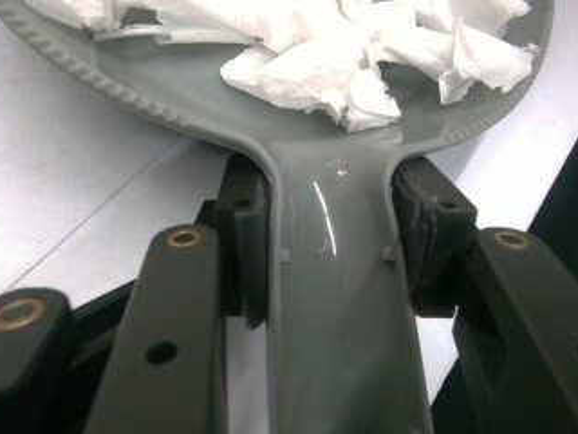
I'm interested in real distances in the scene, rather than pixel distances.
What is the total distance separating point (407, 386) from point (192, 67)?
9.4cm

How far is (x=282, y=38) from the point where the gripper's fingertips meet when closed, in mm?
46

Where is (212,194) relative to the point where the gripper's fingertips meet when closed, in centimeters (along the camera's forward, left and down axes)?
(0.3, 2.9, -0.2)

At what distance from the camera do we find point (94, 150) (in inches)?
4.12

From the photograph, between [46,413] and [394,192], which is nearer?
[46,413]

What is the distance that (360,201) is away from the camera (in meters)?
0.091

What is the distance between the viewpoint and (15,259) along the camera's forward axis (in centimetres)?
9.4

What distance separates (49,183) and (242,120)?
0.169 ft

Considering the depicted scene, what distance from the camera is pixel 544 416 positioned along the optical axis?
1.96 inches

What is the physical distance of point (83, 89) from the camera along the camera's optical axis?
0.108m

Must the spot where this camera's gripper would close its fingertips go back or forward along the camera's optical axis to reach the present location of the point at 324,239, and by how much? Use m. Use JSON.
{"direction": "back", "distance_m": 0.020}

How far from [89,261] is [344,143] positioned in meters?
0.071

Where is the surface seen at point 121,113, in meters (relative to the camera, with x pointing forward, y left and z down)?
(0.109, 0.046, -0.029)

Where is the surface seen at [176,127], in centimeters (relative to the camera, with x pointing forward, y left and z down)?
(8.7, 2.5, -2.0)

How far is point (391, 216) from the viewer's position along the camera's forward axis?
0.089m

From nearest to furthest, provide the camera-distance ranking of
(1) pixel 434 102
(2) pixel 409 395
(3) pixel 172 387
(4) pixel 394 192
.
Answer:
(3) pixel 172 387 → (2) pixel 409 395 → (4) pixel 394 192 → (1) pixel 434 102

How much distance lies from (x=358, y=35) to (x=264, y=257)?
2.78 inches

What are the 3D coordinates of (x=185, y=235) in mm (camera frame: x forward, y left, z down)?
(77, 20, 4)

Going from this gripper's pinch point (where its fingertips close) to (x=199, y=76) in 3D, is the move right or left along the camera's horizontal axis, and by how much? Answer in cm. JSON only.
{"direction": "left", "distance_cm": 3.2}

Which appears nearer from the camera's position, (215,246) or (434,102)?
(215,246)

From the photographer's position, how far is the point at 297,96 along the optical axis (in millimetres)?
106

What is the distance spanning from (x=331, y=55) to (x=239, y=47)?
2.6 cm

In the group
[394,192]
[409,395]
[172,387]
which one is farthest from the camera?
[394,192]

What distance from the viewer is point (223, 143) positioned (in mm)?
91

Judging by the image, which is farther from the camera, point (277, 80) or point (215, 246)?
point (277, 80)

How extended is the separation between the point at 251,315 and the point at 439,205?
0.045 metres

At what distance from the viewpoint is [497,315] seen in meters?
0.064
